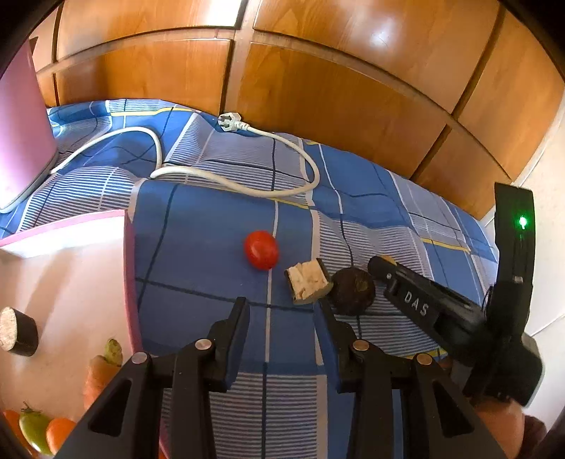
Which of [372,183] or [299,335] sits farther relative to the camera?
[372,183]

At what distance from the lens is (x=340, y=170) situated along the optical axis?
0.929ft

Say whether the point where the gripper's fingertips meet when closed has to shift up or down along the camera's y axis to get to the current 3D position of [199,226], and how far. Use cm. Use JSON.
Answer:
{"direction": "up", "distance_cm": 5.1}

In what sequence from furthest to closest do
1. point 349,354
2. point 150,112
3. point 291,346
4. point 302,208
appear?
point 150,112, point 302,208, point 291,346, point 349,354

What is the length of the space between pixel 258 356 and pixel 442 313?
0.376 feet

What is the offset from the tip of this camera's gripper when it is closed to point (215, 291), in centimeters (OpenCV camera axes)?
(-4.6, -0.2, 2.0)

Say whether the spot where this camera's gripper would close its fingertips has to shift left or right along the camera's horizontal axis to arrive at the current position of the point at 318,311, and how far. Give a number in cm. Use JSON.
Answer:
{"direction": "right", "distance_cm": 2.0}

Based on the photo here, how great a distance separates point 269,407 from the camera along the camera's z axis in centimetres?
11.1

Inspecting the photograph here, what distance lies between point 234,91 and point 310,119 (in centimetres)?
12.6

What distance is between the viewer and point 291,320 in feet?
0.506

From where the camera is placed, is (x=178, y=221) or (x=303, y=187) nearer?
(x=178, y=221)

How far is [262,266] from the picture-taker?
164mm

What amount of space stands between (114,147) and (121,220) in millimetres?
157

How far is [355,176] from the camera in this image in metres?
0.282

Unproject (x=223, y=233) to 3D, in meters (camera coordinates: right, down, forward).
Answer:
(-0.047, -0.010, 0.173)

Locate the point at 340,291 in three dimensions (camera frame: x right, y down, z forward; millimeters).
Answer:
(45, 35, 158)

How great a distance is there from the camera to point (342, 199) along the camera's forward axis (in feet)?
0.805

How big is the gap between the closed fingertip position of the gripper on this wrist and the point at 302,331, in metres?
0.039

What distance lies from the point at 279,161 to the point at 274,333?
19.3cm

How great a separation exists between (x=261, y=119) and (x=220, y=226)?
21.8cm

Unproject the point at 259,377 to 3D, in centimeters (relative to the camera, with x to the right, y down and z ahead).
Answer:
(-1.4, 8.6, 12.3)

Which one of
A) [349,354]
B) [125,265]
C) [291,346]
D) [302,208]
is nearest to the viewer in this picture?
[349,354]

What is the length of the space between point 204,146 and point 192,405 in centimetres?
26.7

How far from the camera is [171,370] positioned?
0.065m

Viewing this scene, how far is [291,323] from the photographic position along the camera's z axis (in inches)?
6.00

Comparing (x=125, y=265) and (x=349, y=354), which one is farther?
(x=125, y=265)

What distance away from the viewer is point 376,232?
232 millimetres
